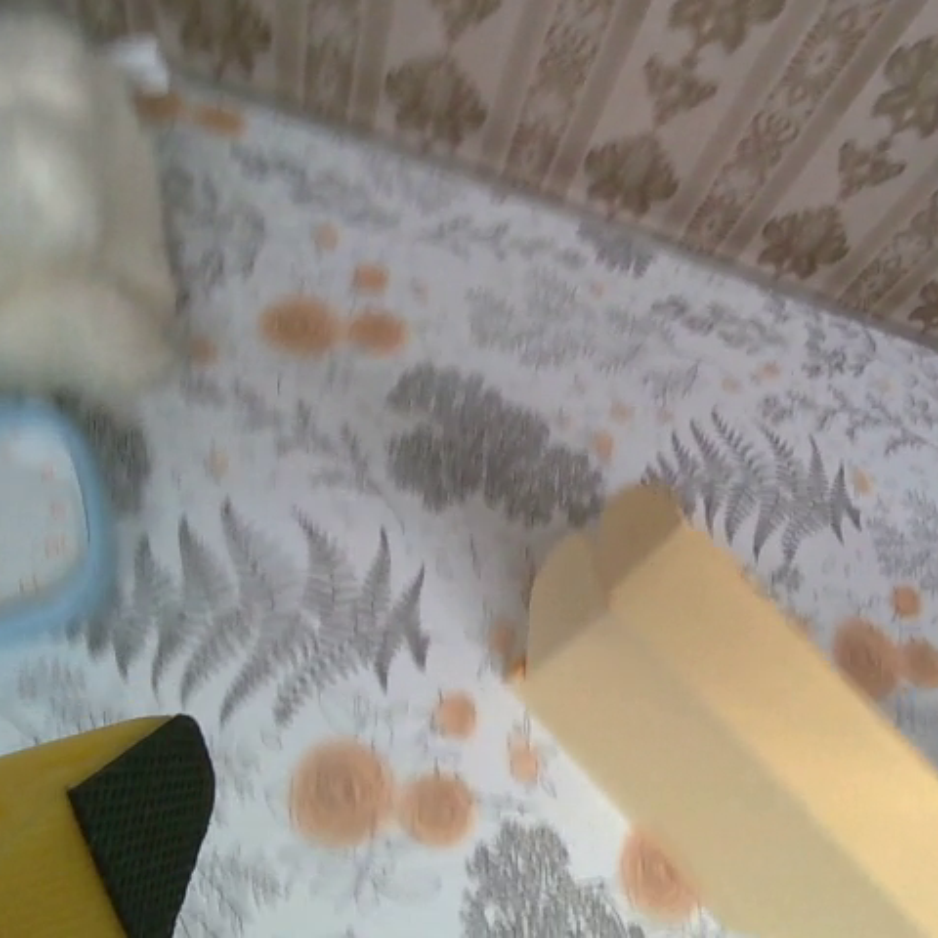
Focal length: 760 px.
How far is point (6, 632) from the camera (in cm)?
27.4
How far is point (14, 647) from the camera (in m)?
0.298
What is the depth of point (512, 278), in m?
0.482
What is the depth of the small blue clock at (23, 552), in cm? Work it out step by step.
True size ≈ 9.2 cm
Opposite edges: (23, 403), (23, 638)
Apparent size = 638 − 403 = 235 px
Depth = focal length × true size / apparent size = 760 × 9.2 / 235 = 29.8 cm
